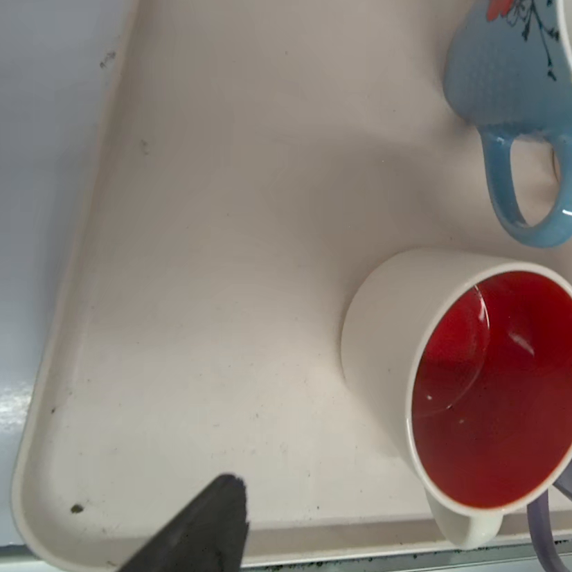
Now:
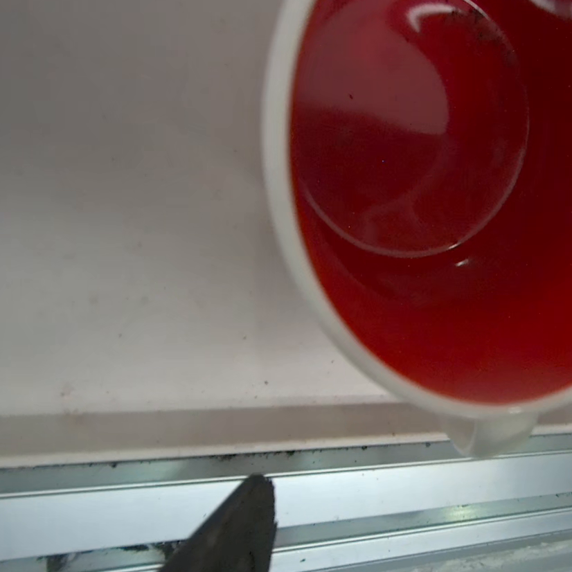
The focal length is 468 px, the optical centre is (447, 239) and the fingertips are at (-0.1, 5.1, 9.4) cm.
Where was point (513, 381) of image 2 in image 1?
[488, 494]
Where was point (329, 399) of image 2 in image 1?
[356, 519]
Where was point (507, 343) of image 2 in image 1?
[485, 476]
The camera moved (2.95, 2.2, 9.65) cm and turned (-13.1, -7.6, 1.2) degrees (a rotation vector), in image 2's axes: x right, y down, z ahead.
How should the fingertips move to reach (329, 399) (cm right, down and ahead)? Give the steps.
In image 1: (356, 519)
Lens distortion: small
Corrected for the turn = (356, 519) rotated by (13.1, 7.6, -1.2) degrees = (429, 387)
Disparity in x = 429 − 329 = 100 px
Pixels from centre = 429 − 447 = -18 px
Depth = (focal length × move right − pixels from centre × move ahead) / disparity = (468 × 2.95 − (-18) × 9.65) / 100 = (1380.6 − (-173.7)) / 100 = 1554.3 / 100 = 15.5 cm
Right of the camera ≈ -3.9 cm
Down from the camera ≈ 5.0 cm
From the fingertips = (right, down, depth) − fingertips = (-3.9, 5.0, 15.5) − (-0.1, 5.1, 9.4) = (-3.8, -0.1, 6.1) cm
If I closed now, would that point be between the fingertips? no
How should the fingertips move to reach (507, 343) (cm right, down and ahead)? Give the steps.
In image 1: (485, 476)
Lens distortion: small
Corrected for the turn = (485, 476) rotated by (13.1, 7.6, -1.2) degrees = (547, 355)
Disparity in x = 547 − 507 = 40 px
Pixels from centre = 547 − 447 = 100 px
Depth = (focal length × move right − pixels from centre × move ahead) / disparity = (468 × 2.95 − 100 × 9.65) / 40 = (1380.6 − 965) / 40 = 415.6 / 40 = 10.4 cm
Right of the camera = (x − centre x) × depth / focal length = (507 − 447) × 10.4 / 468 = 1.3 cm
Down from the camera = (y − centre y) × depth / focal length = (343 − 239) × 10.4 / 468 = 2.3 cm
From the fingertips = (right, down, depth) − fingertips = (1.3, 2.3, 10.4) − (-0.1, 5.1, 9.4) = (1.4, -2.8, 1.0) cm
If I closed now, would that point be between the fingertips? no
